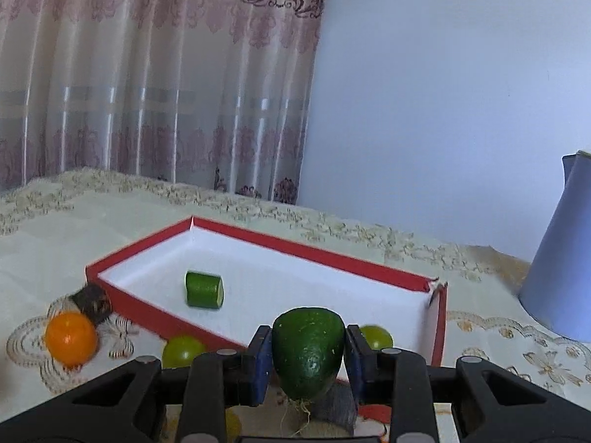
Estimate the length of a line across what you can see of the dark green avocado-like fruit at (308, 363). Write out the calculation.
Real size ~ 3.6 cm
Endpoints: (308, 307), (308, 404)
Size in the image = 404 - 307 = 97 px
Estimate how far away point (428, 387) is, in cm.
7.6
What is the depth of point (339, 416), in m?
0.208
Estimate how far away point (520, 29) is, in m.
0.771
